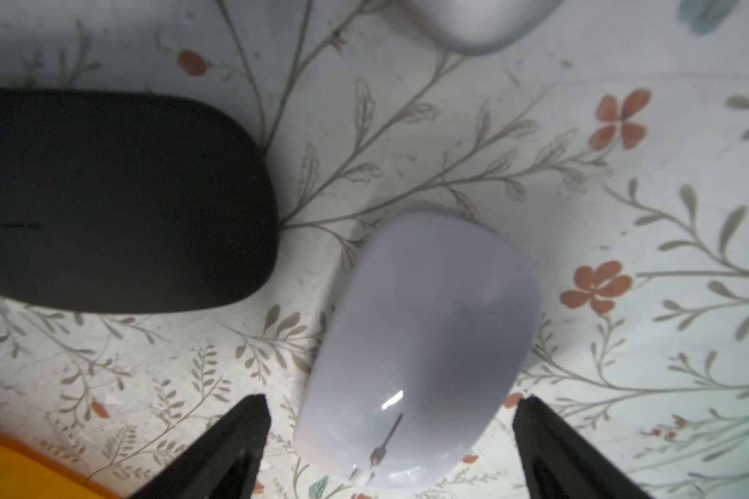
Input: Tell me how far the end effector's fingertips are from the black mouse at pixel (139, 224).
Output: 3.6 inches
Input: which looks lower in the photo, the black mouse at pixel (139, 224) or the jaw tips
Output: the jaw tips
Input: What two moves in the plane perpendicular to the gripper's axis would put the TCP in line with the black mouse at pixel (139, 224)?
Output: 2.8 inches to the left; 2.3 inches up
